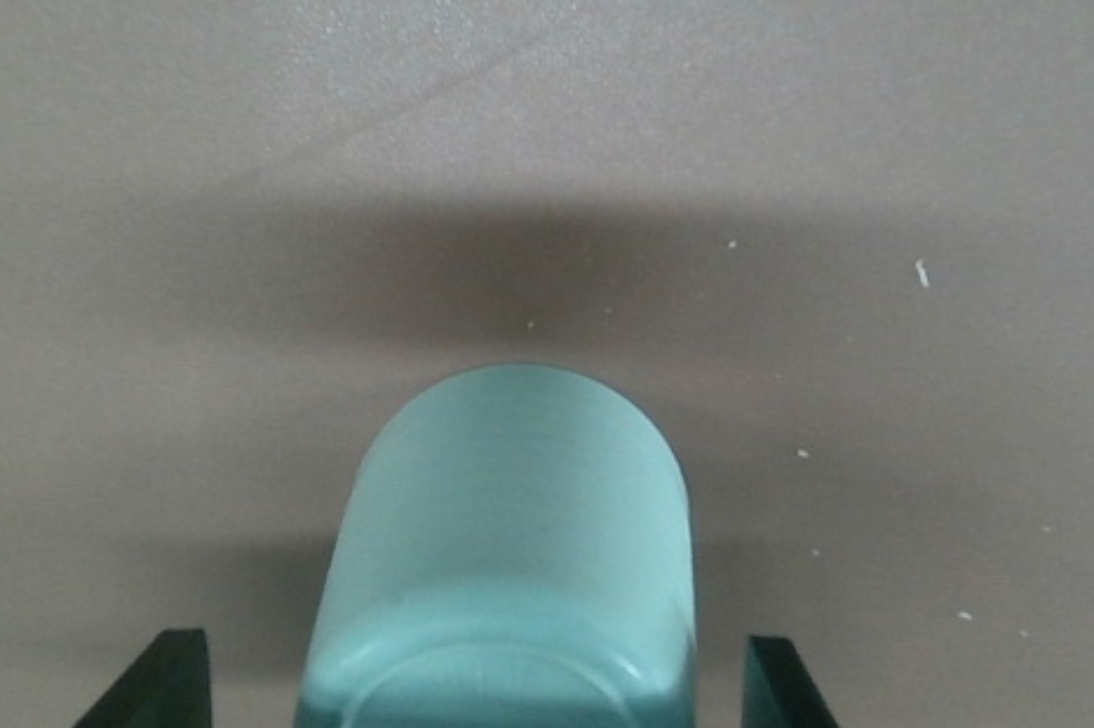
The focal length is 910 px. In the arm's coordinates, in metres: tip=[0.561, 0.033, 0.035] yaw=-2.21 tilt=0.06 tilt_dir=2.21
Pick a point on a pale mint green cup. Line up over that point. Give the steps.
Pale mint green cup: pixel (496, 722)
Spot straight below the gripper: (486, 658)
Error right in the image ≈ 0.005 m
Error up in the image ≈ 0.016 m (measured in the arm's xy plane; from this camera angle, the point appears below the landing spot)
Image right, in the arm's axes = (cos(yaw), sin(yaw)) = (cos(-2.21), sin(-2.21)) = (-0.597, -0.803)
Image up, in the arm's axes = (-sin(yaw), cos(yaw)) = (0.803, -0.597)
Move = error right × image right + error up × image up = 0.005 × (-0.597, -0.803) + 0.016 × (0.803, -0.597) = (0.010, -0.014) m
New position = tip + move = (0.561, 0.033) + (0.010, -0.014) = (0.571, 0.019) m
Length of the move = √(0.010² + (-0.014)²) = 0.017 m
Lined up before the move (within 0.02 m)? 0.017 < 0.02, so yes
